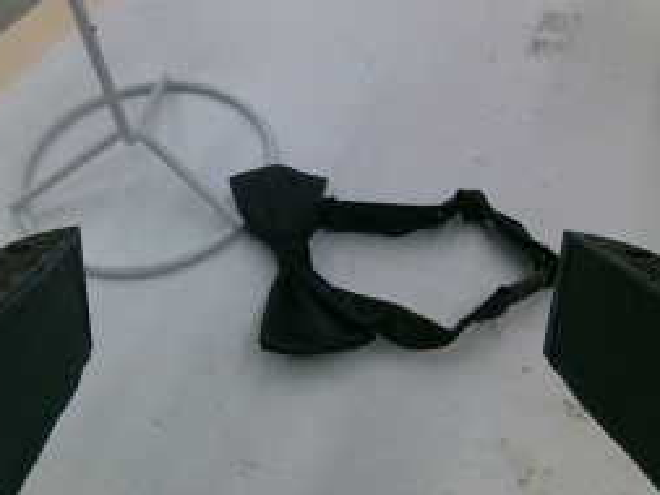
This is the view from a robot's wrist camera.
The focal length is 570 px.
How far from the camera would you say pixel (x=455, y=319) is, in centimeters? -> 24.4 cm
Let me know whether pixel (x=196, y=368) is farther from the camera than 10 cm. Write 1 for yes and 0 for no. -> 1
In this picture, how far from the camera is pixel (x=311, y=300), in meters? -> 0.229 m
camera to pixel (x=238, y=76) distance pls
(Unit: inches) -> 13.2 in
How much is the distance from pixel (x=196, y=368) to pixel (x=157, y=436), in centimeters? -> 3.0 cm
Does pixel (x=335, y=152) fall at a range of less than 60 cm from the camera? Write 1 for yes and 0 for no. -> 1
